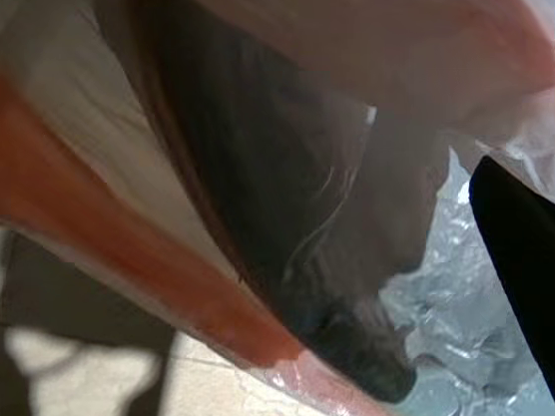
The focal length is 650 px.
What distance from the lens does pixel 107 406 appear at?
0.473 metres

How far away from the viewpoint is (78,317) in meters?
0.432

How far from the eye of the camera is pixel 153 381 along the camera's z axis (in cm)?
48.3

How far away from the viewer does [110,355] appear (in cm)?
45.5

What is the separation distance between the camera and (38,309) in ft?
1.363

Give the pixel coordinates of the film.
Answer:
(231, 27)

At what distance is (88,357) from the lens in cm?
44.7

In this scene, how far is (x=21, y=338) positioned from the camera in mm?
418

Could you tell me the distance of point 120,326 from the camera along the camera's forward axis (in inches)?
17.78
